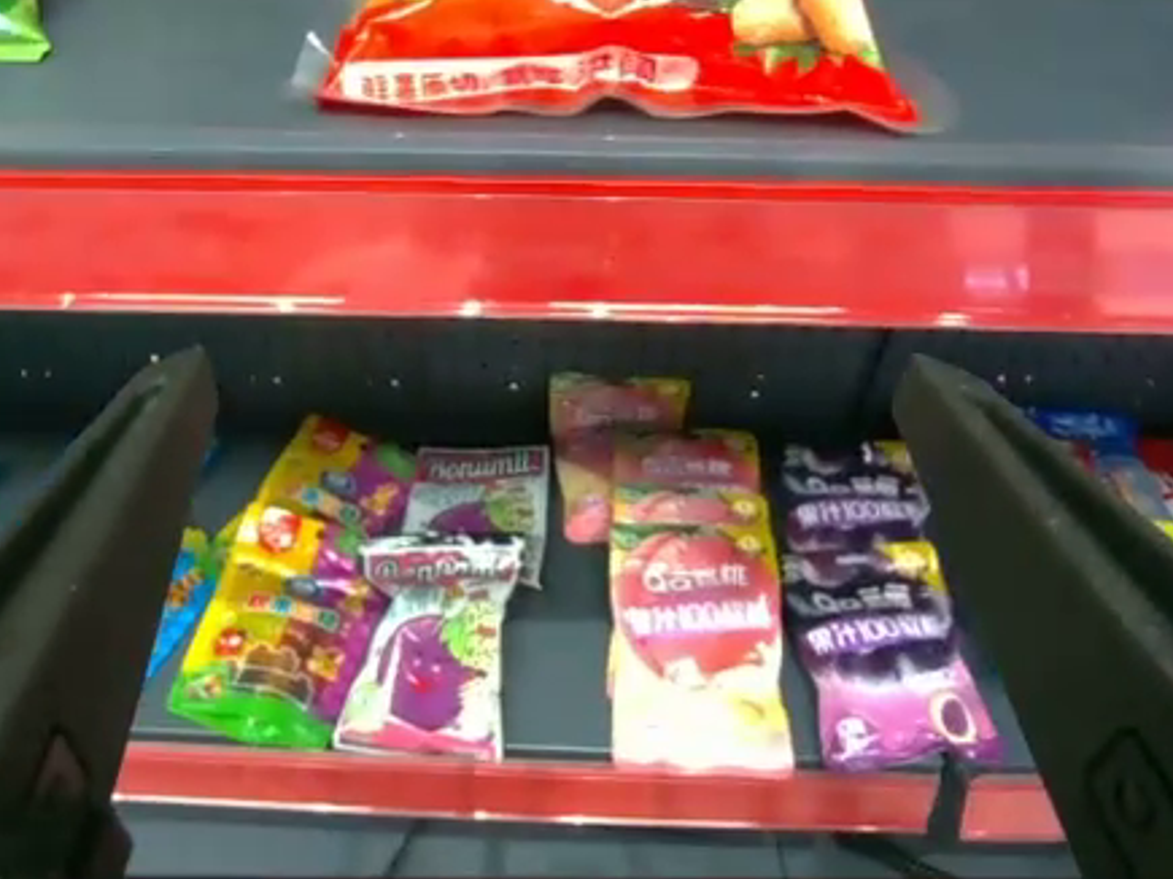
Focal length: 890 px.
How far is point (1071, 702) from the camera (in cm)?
9.0
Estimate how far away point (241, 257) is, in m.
0.26
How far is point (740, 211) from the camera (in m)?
0.24
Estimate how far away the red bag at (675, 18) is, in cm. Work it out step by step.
Actual span ≈ 14.9 cm
Endpoints: (362, 9), (869, 25)
Apparent span = √((869 - 362)² + (25 - 9)²) = 507 px
Distance = focal length · actual span / apparent span = 890 · 14.9 / 507 = 26.2 cm
